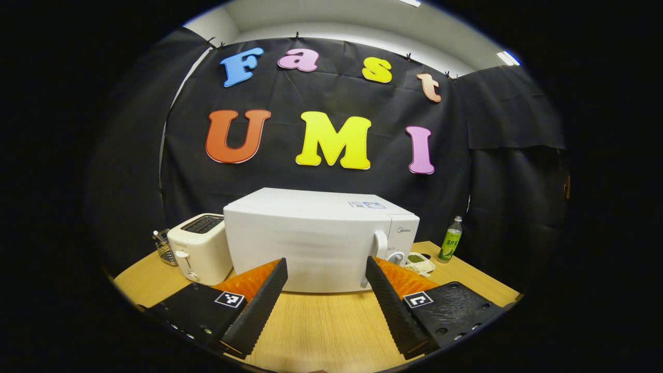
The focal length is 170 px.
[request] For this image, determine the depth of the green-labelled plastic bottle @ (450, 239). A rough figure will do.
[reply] 433 millimeters
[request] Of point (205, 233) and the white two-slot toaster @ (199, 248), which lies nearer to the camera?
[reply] The white two-slot toaster @ (199, 248)
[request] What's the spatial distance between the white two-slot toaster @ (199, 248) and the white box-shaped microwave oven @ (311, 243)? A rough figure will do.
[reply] 235 millimeters
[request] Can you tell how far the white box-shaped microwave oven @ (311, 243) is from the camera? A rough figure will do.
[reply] 283 millimeters
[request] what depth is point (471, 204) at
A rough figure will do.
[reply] 744 millimeters
